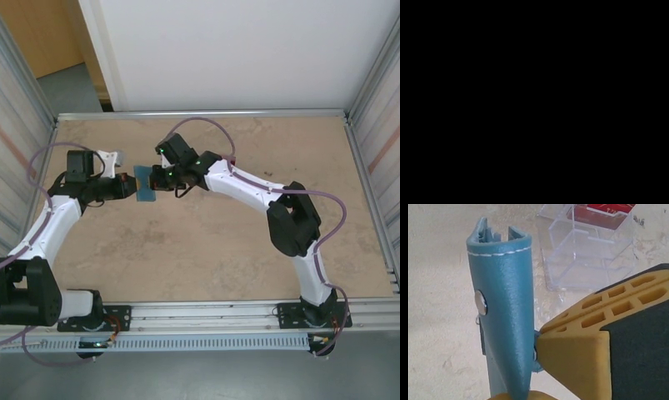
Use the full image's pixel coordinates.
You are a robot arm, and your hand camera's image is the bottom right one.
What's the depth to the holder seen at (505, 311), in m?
The range from the camera to the holder seen at (505, 311) is 0.071 meters.
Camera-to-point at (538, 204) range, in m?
Along the camera's viewing axis, the point at (538, 204) is 0.357 meters out.
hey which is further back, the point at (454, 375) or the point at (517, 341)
Of the point at (454, 375) and the point at (517, 341), the more remote from the camera is the point at (454, 375).
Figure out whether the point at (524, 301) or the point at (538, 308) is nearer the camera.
Between the point at (538, 308) and the point at (524, 301), the lens is nearest to the point at (524, 301).
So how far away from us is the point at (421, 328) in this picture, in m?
Measured from the camera, the point at (421, 328) is 0.234 meters away.
